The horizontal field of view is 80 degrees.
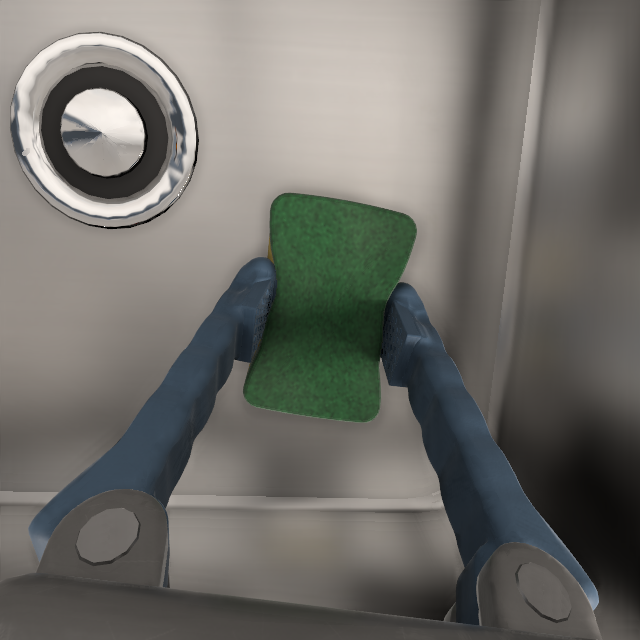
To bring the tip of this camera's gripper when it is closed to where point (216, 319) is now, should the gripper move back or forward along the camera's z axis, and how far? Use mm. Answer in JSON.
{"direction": "back", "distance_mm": 48}

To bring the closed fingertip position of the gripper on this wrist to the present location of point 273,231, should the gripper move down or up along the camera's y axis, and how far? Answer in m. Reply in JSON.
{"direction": "up", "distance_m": 0.029}

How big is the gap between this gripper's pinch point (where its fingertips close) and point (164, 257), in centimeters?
9.2

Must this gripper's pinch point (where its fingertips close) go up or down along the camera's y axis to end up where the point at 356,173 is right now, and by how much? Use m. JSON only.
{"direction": "up", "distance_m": 0.068}

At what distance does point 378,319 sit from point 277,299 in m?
0.044

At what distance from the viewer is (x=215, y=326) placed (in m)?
0.125

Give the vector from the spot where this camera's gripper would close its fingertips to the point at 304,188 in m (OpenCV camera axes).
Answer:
(-0.012, -0.061, 0.020)

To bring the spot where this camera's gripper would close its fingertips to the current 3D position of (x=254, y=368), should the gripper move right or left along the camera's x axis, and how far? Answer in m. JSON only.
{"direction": "left", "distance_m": 0.032}

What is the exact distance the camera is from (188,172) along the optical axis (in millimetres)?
192

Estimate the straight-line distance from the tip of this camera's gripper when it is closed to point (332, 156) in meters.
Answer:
0.078

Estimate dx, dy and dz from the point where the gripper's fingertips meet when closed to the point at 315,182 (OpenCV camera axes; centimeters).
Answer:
(-0.6, -6.4, 2.0)

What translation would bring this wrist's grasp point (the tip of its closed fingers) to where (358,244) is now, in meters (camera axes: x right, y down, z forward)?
(0.013, -0.024, -0.016)

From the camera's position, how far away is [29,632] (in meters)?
0.043

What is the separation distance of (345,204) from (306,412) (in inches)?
3.66

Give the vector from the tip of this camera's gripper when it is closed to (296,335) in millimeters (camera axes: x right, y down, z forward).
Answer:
(-14, 14, -11)

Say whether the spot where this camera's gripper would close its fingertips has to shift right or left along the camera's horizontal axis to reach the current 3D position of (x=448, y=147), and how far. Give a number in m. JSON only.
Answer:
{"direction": "right", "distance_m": 0.063}

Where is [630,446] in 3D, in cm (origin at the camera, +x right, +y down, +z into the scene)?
(11.4, 4.6, 14.0)

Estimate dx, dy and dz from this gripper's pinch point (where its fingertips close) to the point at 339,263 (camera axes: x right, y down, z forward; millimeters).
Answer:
(5, -17, -14)

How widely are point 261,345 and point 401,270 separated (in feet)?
0.224

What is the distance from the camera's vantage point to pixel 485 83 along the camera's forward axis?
19.1 centimetres
